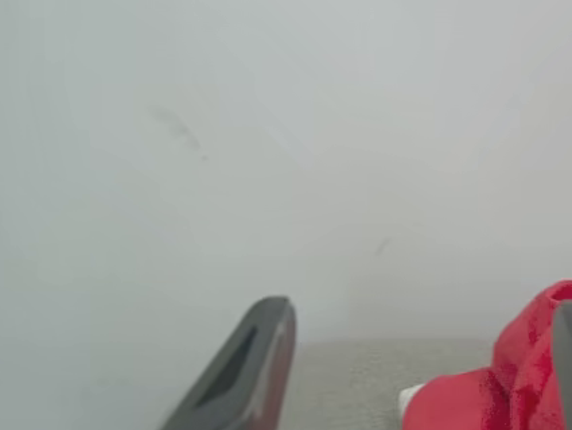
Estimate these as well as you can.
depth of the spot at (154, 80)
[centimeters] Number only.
47.8
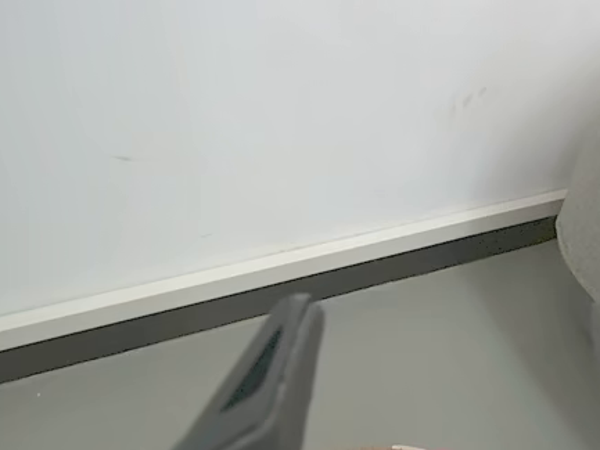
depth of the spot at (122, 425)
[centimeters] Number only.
58.7
